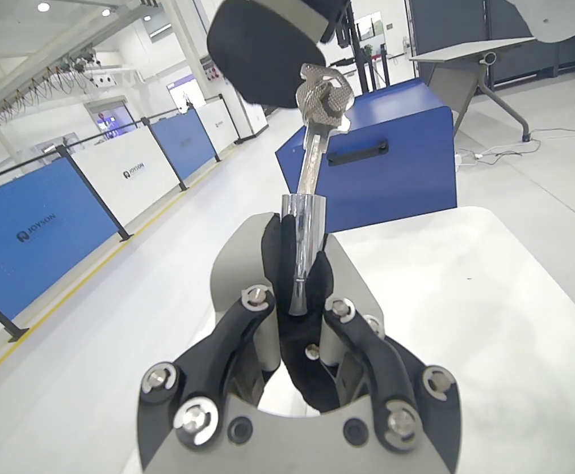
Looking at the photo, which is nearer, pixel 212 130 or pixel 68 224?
pixel 68 224

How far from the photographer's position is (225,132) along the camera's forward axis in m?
6.02

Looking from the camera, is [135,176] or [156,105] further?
[156,105]

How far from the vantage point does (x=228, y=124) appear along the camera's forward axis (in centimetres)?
615.0

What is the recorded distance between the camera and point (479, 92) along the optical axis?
3.44 meters

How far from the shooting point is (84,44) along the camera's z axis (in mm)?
4394

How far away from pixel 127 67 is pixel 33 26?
1692mm

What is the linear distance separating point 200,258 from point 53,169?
2.02m

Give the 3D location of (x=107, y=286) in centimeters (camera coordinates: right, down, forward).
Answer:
(-159.6, 44.0, 241.9)

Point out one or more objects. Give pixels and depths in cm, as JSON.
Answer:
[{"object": "lock", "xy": [305, 220], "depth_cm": 10.9}]

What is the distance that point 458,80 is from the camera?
6.903ft

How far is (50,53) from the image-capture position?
4076 millimetres

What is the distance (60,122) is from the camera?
445.3 cm

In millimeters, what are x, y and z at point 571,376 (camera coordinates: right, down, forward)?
(306, 151, 254)

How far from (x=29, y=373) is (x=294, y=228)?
250.9 centimetres

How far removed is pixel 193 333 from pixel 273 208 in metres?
1.38

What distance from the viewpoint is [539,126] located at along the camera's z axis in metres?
2.09

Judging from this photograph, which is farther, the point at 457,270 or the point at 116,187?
the point at 116,187
